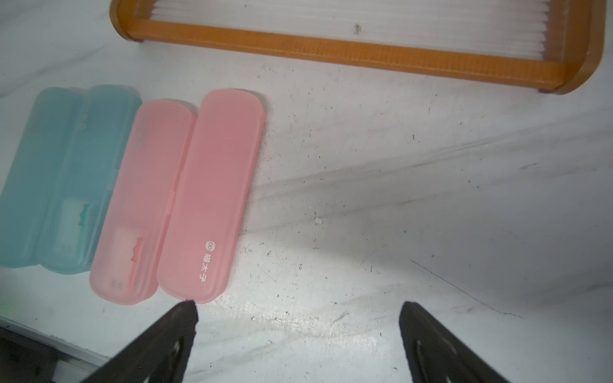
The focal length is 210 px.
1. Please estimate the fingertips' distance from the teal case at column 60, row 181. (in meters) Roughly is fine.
The separation between the fingertips and the teal case at column 60, row 181 measures 0.34 m.
